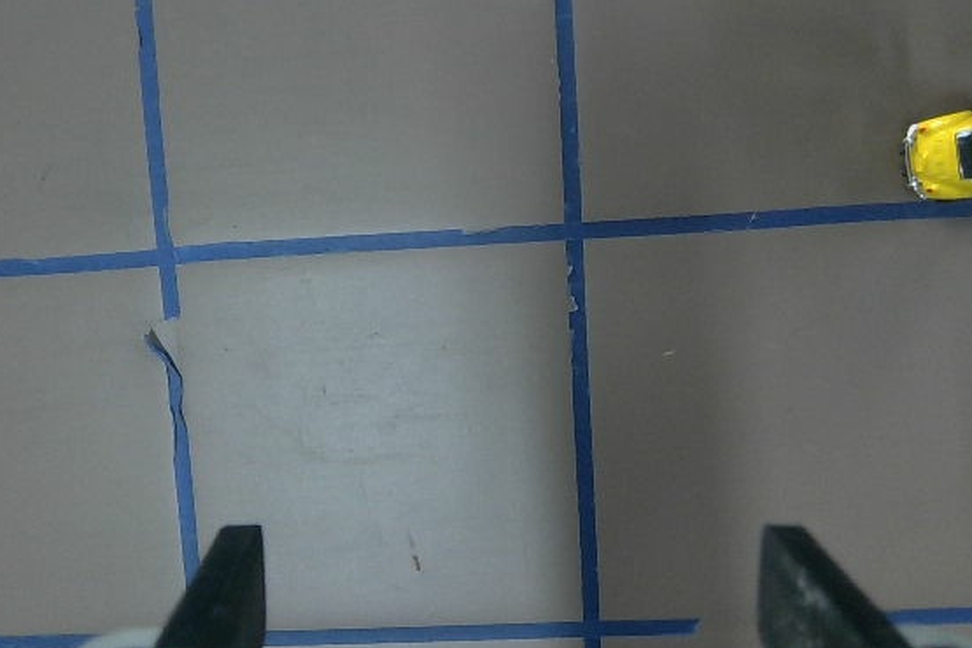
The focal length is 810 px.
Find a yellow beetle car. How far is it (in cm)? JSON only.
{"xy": [950, 149], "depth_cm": 42.7}
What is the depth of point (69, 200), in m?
0.49
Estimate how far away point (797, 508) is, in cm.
47.9
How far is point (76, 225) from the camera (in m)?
0.49
